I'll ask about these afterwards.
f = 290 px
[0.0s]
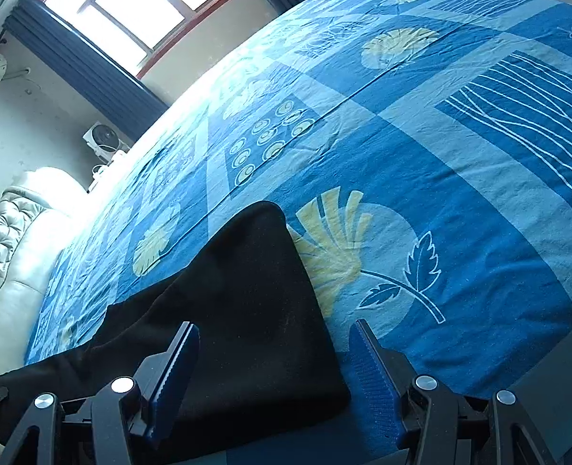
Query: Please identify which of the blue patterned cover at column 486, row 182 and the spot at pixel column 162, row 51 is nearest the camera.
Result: The blue patterned cover at column 486, row 182, by the look of it.
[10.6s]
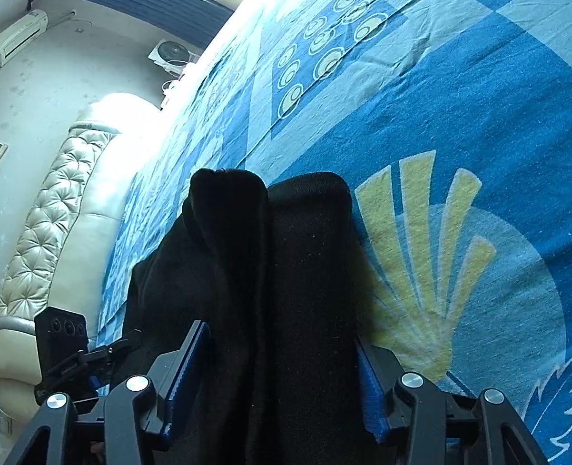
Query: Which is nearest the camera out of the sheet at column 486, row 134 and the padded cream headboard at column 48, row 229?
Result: The nearer one is the sheet.
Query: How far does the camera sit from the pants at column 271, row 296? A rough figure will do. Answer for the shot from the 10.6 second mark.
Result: It's roughly 12 cm from the lens.
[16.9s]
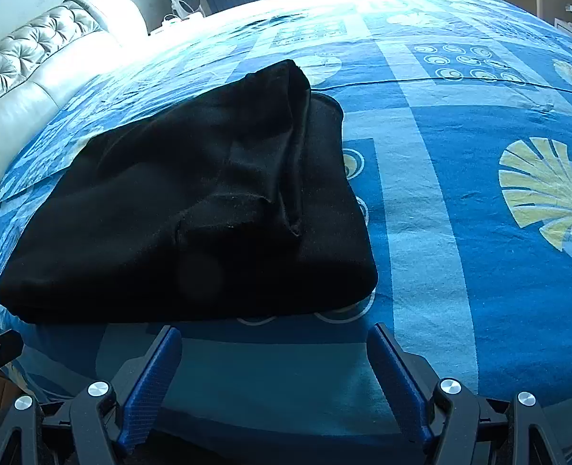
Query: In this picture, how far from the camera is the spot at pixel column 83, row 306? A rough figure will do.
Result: About 13 cm.
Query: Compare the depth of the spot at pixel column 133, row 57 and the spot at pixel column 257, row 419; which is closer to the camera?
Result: The spot at pixel column 257, row 419 is the nearer one.
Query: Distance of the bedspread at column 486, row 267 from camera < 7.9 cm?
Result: no
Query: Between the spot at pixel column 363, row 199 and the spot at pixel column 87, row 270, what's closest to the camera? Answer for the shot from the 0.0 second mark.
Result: The spot at pixel column 363, row 199 is nearer the lens.
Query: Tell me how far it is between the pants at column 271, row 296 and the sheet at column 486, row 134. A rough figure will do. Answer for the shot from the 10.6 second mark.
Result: roughly 11 cm
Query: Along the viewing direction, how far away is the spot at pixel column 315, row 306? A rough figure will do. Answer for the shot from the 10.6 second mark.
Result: The depth is 10 cm.
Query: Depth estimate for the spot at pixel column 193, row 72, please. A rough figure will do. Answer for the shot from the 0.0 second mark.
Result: It's about 266 cm away.
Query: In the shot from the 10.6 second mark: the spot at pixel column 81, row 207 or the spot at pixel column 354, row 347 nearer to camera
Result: The spot at pixel column 354, row 347 sits closer.
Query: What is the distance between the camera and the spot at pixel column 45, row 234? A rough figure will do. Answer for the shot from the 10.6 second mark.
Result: Its depth is about 108 cm.
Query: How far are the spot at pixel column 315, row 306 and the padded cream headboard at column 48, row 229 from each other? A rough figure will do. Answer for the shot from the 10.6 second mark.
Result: I'd say 155 cm.
